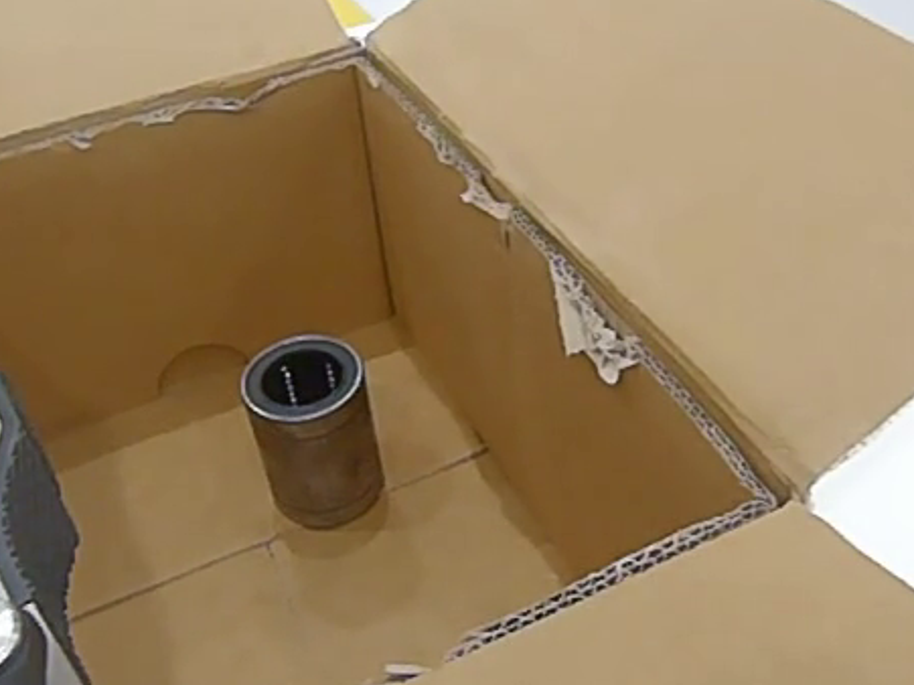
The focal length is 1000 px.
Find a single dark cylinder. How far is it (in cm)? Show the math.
Pixel: (313, 436)
Opposite edges: (294, 337), (330, 530)
Apparent span = sqrt((330 - 294)**2 + (530 - 337)**2) = 196 px
Actual span ~ 8.5 cm
Depth = focal length * actual span / apparent span = 1000 * 8.5 / 196 = 43.4 cm
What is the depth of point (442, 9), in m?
0.442
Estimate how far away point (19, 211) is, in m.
0.430
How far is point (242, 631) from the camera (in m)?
0.401
